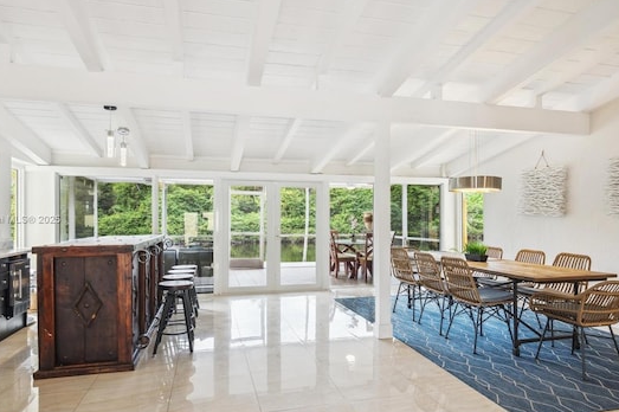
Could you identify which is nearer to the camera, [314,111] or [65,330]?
[65,330]

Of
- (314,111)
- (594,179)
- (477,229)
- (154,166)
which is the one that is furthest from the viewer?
(477,229)

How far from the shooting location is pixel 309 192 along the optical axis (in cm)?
683

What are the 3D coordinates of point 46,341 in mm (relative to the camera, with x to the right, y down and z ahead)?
(-2154, 1111, 2922)

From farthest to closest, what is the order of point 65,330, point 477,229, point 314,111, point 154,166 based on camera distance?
point 477,229 > point 154,166 > point 314,111 > point 65,330

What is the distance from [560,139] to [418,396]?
456cm

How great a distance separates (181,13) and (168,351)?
3.07 metres

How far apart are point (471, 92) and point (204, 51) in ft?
10.7

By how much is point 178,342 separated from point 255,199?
10.5 ft

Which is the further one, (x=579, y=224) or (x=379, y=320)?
(x=579, y=224)

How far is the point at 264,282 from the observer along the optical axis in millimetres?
6662

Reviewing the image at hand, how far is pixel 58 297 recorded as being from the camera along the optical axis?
297 centimetres

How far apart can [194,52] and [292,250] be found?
3955mm

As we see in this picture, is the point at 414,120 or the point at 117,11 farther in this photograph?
the point at 414,120

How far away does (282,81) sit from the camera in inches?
168

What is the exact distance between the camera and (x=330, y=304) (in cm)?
570

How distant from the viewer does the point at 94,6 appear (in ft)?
9.89

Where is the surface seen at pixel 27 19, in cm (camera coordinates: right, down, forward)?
(-238, -158, 311)

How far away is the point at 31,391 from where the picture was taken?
265cm

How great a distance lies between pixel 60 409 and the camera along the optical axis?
2.40 m

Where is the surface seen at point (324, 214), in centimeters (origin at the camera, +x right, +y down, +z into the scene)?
(27, 17, 695)

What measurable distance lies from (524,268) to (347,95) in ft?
8.66

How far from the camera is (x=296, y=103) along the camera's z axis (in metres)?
3.89
